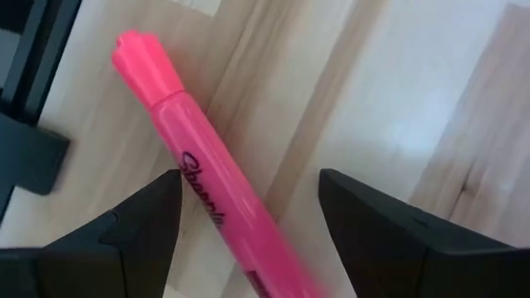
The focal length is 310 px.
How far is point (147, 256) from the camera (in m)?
0.07
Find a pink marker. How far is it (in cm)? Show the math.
Pixel: (279, 278)
Edge pixels: (191, 185), (232, 158)
Size in pixels = sqrt((232 - 191)^2 + (185 - 158)^2) = 49 px
True size ≈ 1.4 cm
Distance = focal length * true size / size in pixels = 310 * 1.4 / 49 = 8.9 cm
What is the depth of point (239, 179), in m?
0.09
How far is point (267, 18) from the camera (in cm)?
10.0
